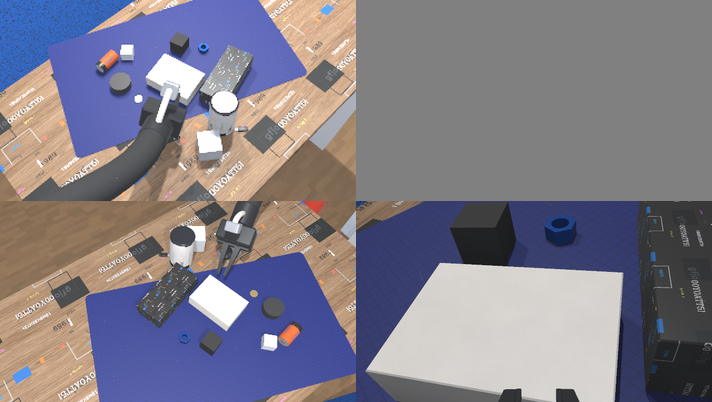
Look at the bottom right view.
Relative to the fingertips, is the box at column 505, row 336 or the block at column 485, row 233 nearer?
box
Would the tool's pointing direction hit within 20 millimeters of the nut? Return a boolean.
False
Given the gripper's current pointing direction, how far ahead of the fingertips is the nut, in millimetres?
176
